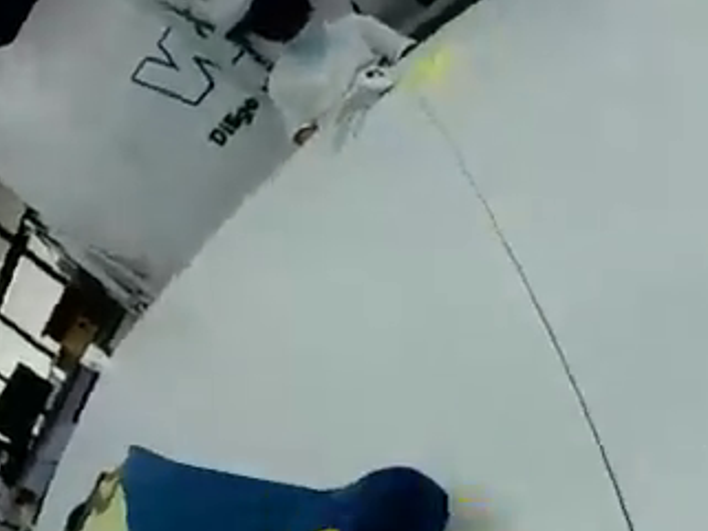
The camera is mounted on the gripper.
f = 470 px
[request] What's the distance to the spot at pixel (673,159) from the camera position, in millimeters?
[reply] 173 millimeters
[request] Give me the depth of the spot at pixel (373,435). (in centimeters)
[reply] 26.9 centimeters
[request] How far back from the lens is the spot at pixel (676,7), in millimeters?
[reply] 211 millimeters
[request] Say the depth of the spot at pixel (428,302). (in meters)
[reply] 0.296 meters
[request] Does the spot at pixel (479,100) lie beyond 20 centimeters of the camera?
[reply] yes
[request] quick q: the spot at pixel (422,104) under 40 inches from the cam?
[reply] yes
